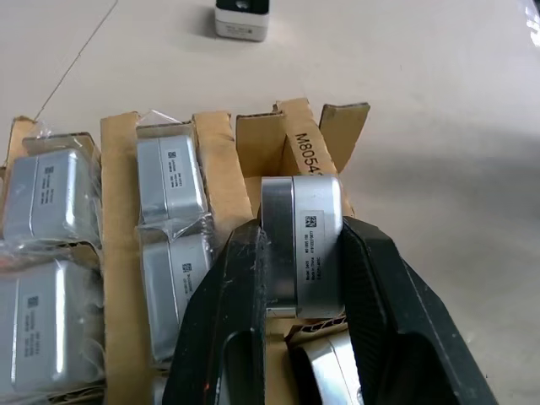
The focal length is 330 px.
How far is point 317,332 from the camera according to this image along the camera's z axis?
0.109 m

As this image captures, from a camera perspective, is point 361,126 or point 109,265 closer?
point 109,265

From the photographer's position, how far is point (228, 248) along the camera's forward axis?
0.078 m

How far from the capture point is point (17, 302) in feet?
0.355

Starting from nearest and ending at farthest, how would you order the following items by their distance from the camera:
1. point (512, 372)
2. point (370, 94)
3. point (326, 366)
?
point (326, 366), point (512, 372), point (370, 94)

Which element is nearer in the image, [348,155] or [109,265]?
[109,265]

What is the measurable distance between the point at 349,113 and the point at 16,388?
0.558 feet

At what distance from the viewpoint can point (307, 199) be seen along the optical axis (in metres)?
0.092

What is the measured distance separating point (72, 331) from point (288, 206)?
8.2 centimetres

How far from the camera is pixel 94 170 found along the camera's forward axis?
144 millimetres

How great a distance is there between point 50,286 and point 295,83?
0.203 meters

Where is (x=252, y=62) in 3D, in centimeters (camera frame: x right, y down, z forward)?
(-1.3, -11.0, 25.5)

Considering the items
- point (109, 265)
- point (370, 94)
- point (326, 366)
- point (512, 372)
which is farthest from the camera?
point (370, 94)

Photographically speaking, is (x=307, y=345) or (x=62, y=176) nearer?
(x=307, y=345)

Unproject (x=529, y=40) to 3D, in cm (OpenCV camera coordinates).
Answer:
(24.6, -15.8, 31.1)

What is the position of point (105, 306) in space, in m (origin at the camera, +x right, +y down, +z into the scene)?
(-0.059, 0.036, 0.119)

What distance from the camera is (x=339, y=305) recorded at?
8.9 centimetres

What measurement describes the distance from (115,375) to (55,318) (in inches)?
1.06

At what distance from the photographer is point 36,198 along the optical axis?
0.128 meters

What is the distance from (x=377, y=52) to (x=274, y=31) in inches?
3.47

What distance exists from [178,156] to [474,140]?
0.213 metres

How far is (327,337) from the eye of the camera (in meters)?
0.109

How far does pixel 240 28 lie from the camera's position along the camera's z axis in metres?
0.261
